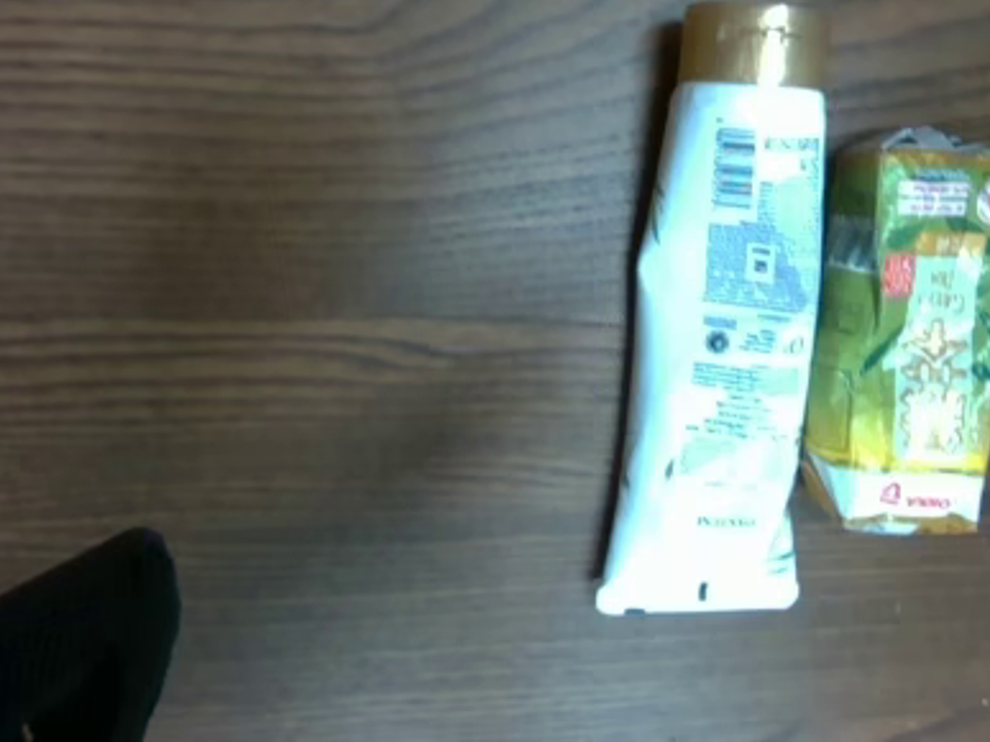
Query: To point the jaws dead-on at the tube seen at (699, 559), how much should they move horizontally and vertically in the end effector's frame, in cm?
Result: right by 3.6cm and down by 13.9cm
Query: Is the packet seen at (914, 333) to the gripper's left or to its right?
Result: right
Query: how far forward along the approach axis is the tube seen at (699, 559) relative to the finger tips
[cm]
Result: 14.5cm
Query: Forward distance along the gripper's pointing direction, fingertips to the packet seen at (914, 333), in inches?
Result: 6.1in
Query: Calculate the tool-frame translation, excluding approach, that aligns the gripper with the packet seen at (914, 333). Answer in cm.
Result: right by 10.0cm and down by 5.6cm
